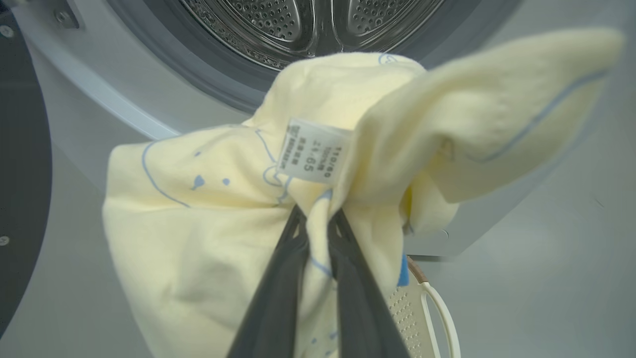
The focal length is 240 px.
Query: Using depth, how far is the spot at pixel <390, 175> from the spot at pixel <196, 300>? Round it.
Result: roughly 9 cm
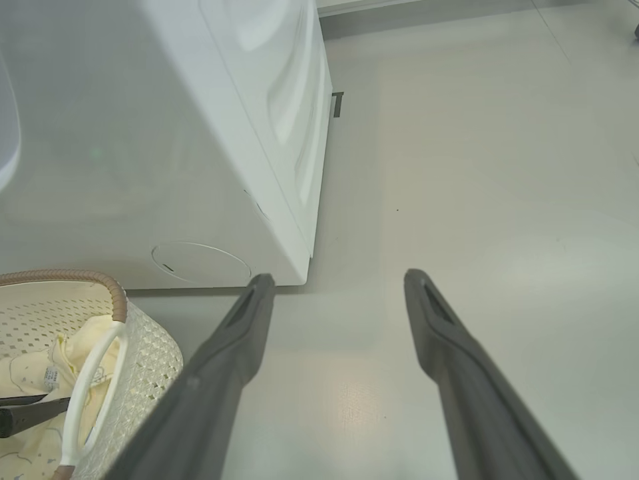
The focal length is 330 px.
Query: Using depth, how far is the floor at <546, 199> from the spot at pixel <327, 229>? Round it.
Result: roughly 30 cm
